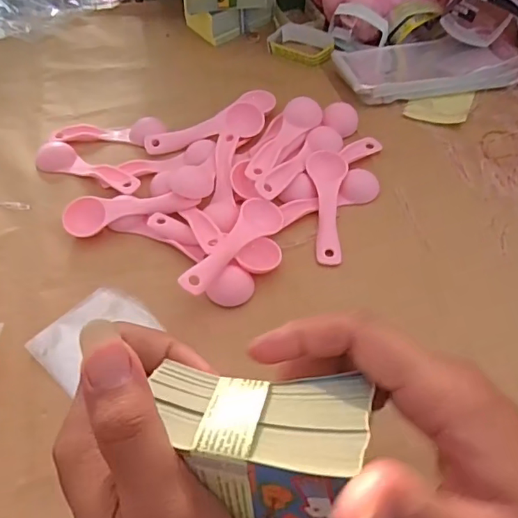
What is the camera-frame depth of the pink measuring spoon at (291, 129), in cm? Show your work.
Edge pixels: (245, 174), (319, 106)
Physical span parallel to the image plane ≈ 9.1 cm
Span in pixels = √((319 − 245)² + (174 − 106)²) = 100 px
Focal length ≈ 510 px
Distance from the camera = focal length × physical span ÷ span in pixels = 510 × 9.1 ÷ 100 = 46.4 cm
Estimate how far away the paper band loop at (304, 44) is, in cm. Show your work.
Edge pixels: (267, 37), (330, 57)
Physical span parallel to the image plane ≈ 7.3 cm
Span in pixels = √((330 − 267)² + (57 − 37)²) = 66 px
Distance from the camera = focal length × physical span ÷ span in pixels = 510 × 7.3 ÷ 66 = 56.4 cm
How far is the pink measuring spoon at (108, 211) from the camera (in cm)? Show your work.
Edge pixels: (69, 234), (193, 199)
Physical span parallel to the image plane ≈ 10.8 cm
Span in pixels = √((193 − 69)² + (234 − 199)²) = 129 px
Distance from the camera = focal length × physical span ÷ span in pixels = 510 × 10.8 ÷ 129 = 42.7 cm
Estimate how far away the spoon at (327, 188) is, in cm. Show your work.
Edge pixels: (326, 151), (326, 266)
Physical span parallel to the image plane ≈ 9.7 cm
Span in pixels = 266 − 151 = 115 px
Distance from the camera = focal length × physical span ÷ span in pixels = 510 × 9.7 ÷ 115 = 43.0 cm
